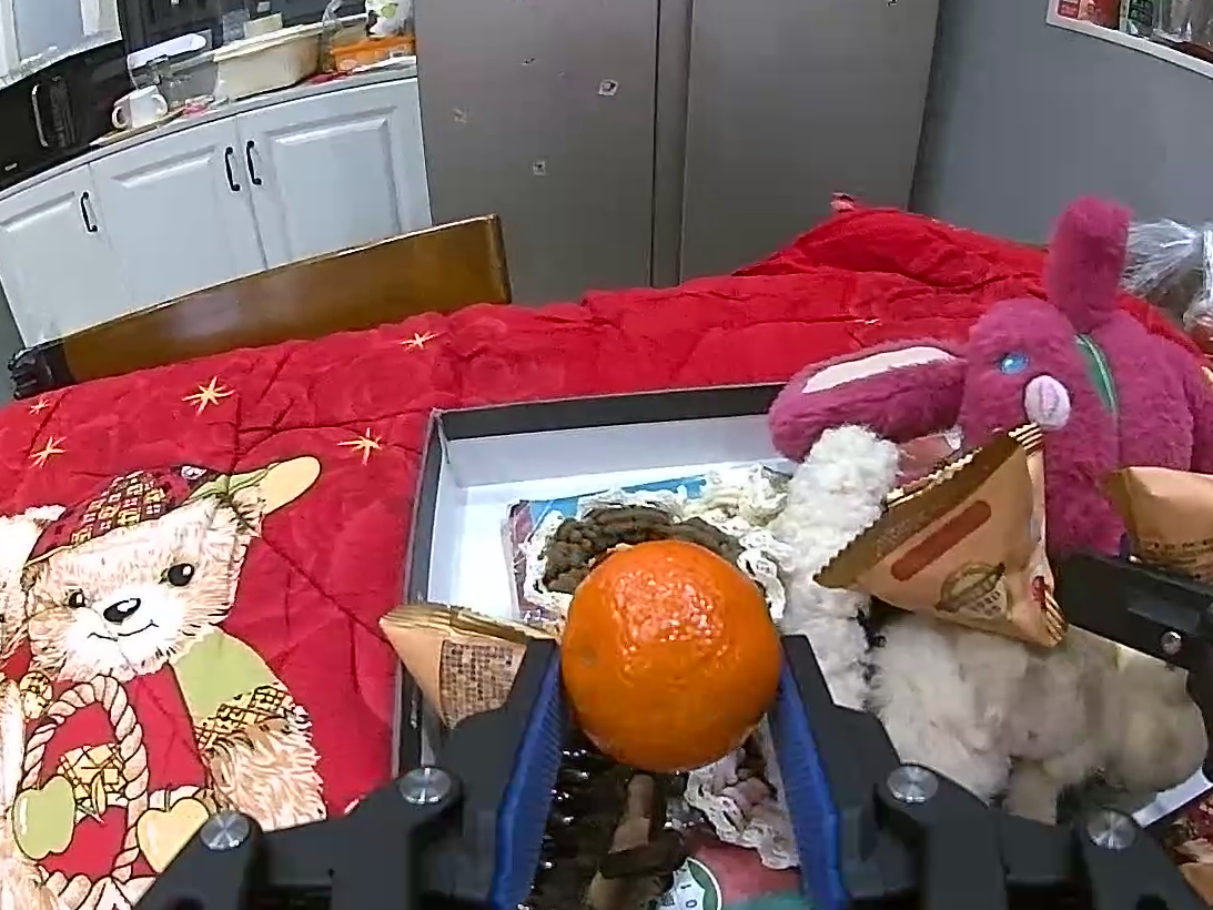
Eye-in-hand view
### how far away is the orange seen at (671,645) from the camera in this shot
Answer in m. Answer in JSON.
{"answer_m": 0.101}

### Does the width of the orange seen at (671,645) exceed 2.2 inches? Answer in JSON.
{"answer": false}

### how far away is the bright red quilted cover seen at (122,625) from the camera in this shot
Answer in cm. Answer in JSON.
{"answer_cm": 21.1}

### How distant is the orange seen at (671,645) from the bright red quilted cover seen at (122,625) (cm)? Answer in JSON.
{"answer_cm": 25.5}

